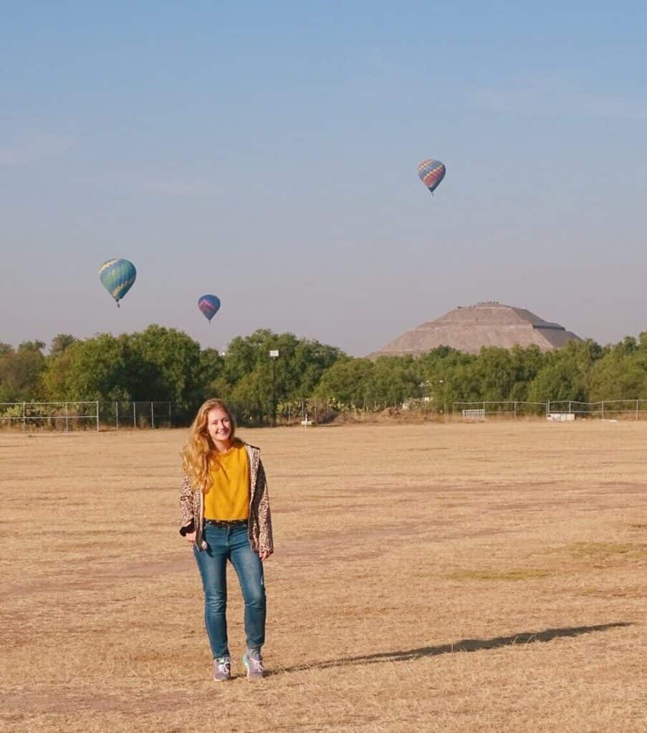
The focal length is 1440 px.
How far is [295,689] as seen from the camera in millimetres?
9703

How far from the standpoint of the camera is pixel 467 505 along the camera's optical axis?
87.4 ft

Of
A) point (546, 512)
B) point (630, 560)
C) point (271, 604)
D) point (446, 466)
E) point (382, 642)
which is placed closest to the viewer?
point (382, 642)

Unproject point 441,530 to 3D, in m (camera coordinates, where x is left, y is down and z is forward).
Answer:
(-1.79, 2.49, 21.94)

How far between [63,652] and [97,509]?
608 inches

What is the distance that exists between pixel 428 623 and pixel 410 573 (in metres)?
3.86

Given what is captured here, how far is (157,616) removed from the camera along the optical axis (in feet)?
43.9

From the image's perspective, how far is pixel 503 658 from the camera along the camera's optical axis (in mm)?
10797

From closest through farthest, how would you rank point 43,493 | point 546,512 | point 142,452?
1. point 546,512
2. point 43,493
3. point 142,452

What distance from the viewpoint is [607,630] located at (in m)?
12.0

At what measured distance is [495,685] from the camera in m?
9.70

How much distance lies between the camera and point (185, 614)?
13.5m

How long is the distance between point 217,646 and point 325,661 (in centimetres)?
110

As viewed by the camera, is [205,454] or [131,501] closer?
[205,454]

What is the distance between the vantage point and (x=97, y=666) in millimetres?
10781

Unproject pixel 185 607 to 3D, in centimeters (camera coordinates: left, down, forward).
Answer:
(134, 234, 1399)

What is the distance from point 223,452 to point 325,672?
5.91ft

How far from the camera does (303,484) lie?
1325 inches

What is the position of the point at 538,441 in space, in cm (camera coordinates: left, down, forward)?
(-931, 324, 6250)

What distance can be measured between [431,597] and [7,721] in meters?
6.32

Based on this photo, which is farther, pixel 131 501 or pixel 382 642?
pixel 131 501

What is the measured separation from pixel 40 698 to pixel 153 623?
11.0 ft

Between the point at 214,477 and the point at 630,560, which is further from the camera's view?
the point at 630,560
